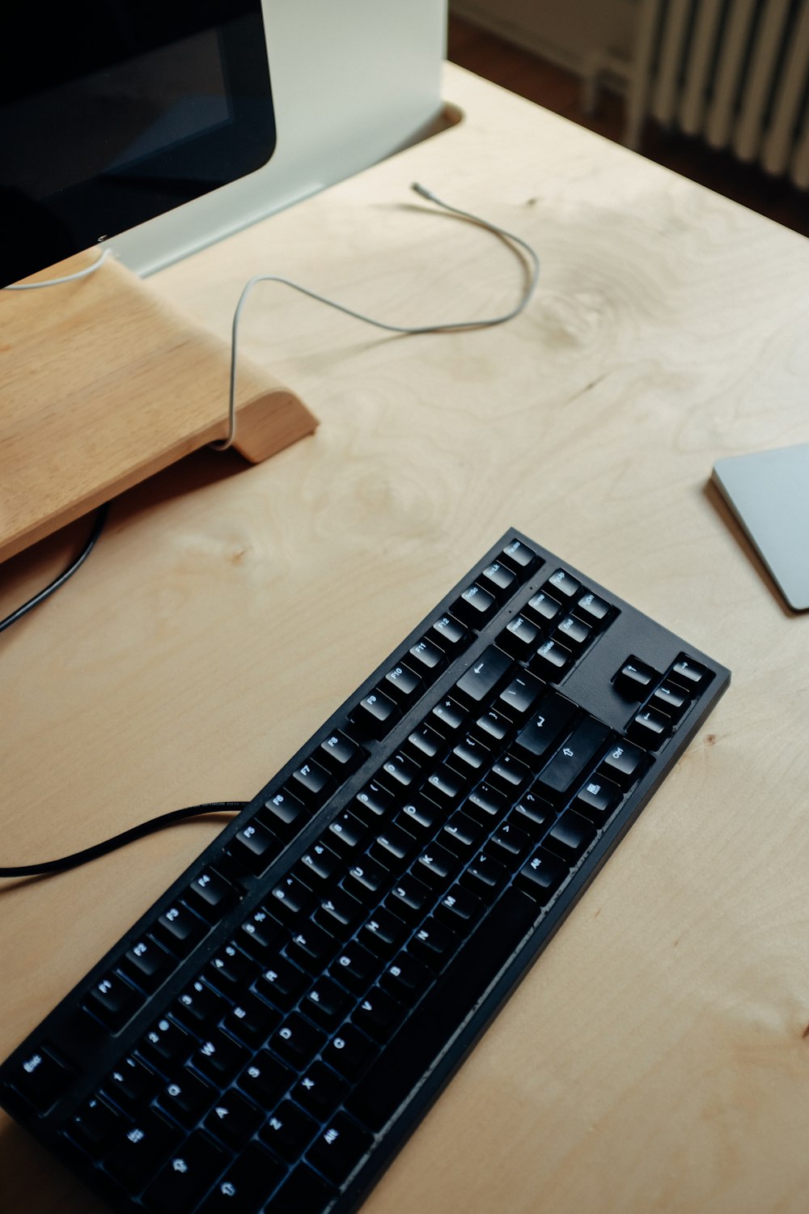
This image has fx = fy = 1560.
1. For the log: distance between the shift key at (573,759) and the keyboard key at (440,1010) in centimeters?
about 12.3 cm
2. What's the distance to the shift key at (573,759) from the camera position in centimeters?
about 67.0 cm
